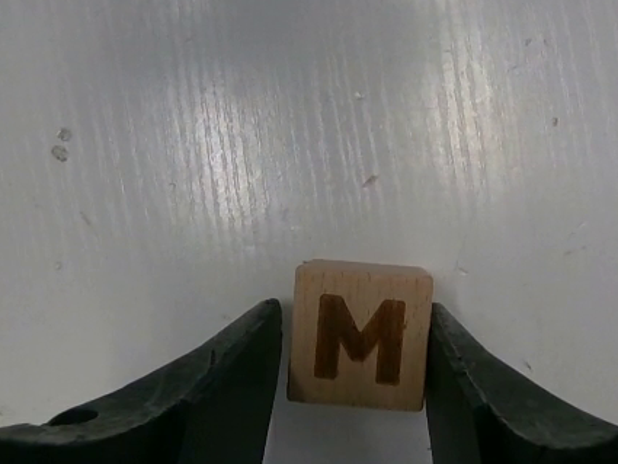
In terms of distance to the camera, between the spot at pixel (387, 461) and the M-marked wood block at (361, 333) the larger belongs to the spot at pixel (387, 461).
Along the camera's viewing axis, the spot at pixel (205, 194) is 0.154 m out.
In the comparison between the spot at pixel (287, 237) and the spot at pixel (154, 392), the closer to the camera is the spot at pixel (154, 392).
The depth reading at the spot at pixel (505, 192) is 0.144 m.
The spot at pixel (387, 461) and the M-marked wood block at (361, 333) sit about 0.047 m from each other.
